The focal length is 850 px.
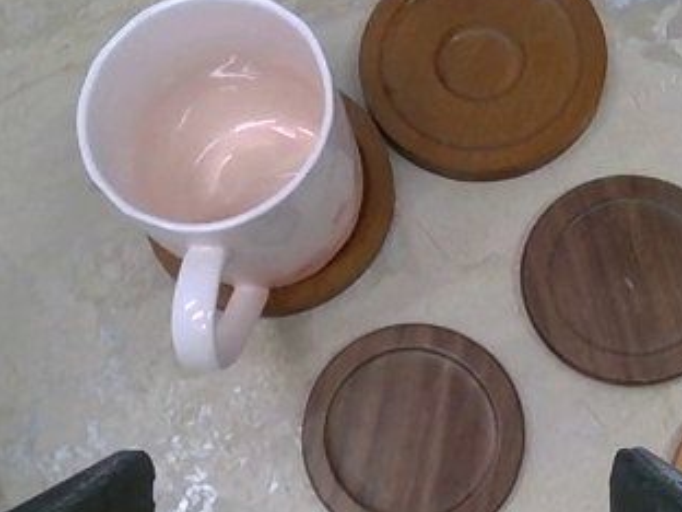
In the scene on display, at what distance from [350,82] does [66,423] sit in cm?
19.4

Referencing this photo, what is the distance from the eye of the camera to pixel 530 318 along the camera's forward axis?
344 mm

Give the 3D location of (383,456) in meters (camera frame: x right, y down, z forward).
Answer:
(0.017, 0.080, 0.335)

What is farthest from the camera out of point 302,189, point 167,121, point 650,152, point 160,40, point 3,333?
point 3,333

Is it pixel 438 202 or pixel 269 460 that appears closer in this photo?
pixel 269 460

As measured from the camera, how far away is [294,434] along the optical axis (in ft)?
1.147

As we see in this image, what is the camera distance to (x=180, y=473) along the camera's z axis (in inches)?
13.89

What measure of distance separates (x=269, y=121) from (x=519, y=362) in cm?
14.8

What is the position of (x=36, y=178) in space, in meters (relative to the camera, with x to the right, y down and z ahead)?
(-0.138, -0.035, 0.408)

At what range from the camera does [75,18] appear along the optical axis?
43.1cm

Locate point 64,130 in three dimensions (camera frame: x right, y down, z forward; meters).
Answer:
(-0.127, -0.057, 0.413)

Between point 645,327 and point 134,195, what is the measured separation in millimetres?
203

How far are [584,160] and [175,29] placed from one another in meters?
0.175

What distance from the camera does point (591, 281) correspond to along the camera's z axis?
343 millimetres

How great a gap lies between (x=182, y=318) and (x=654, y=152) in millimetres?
214

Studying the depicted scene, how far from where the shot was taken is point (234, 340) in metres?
0.308

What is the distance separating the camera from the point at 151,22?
0.309 metres

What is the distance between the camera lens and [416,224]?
1.212ft

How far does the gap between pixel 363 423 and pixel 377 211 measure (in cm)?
9.0

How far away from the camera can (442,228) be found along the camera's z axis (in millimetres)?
367

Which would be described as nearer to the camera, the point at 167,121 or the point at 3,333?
the point at 167,121

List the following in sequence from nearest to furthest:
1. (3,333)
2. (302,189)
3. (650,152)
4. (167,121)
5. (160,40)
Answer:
1. (302,189)
2. (160,40)
3. (167,121)
4. (650,152)
5. (3,333)

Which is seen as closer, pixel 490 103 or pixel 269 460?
pixel 269 460
